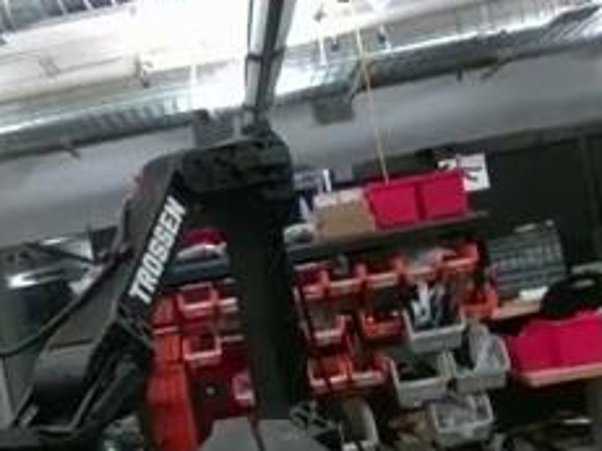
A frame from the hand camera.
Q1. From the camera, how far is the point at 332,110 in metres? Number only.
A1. 5.00

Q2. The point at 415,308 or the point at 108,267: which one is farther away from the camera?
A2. point at 415,308

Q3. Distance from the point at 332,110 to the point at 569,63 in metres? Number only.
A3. 1.37

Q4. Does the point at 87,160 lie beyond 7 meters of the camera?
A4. No

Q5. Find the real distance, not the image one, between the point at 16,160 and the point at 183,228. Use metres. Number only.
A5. 4.56

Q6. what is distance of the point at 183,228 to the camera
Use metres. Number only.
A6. 0.66

